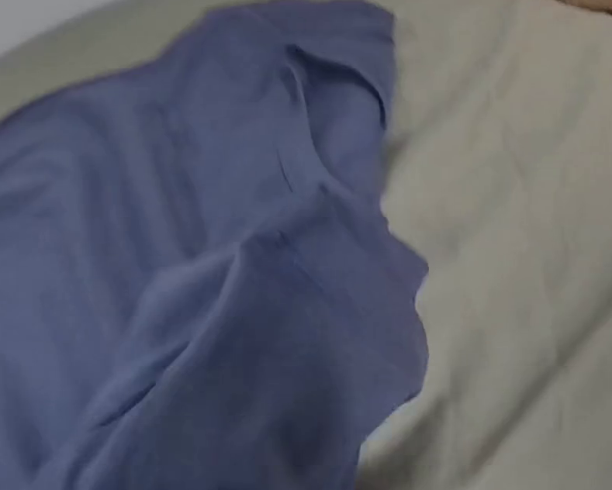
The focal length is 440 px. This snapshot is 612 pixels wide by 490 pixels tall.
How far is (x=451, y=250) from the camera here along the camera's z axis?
0.184 metres

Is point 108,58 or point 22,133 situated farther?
point 108,58

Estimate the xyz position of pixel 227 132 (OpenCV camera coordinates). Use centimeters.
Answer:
(-4.4, -6.9, 26.0)

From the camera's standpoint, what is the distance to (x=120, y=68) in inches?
17.17

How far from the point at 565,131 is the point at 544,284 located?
131mm

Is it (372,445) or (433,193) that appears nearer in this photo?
(372,445)

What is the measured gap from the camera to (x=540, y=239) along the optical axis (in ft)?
0.600

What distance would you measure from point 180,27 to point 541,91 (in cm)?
42.3

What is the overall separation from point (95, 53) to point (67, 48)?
6.45 inches

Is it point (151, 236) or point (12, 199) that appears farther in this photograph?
point (12, 199)

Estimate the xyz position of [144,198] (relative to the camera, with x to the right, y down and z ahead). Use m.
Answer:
(-0.087, -0.028, 0.235)

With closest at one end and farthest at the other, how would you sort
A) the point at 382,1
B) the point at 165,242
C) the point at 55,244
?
the point at 165,242
the point at 55,244
the point at 382,1

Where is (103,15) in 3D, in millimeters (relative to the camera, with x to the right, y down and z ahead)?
(-386, -504, 796)

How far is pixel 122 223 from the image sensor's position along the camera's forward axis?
226 mm

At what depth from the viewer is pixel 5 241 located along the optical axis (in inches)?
9.76

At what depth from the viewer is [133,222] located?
0.738ft

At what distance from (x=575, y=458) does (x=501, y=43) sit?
0.341 meters

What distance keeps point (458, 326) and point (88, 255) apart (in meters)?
0.183

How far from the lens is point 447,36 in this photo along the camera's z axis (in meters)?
0.360

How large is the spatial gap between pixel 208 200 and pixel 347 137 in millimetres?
81

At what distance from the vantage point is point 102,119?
0.318 m

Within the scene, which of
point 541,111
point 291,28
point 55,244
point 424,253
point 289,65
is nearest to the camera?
point 424,253

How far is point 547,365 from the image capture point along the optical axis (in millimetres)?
142
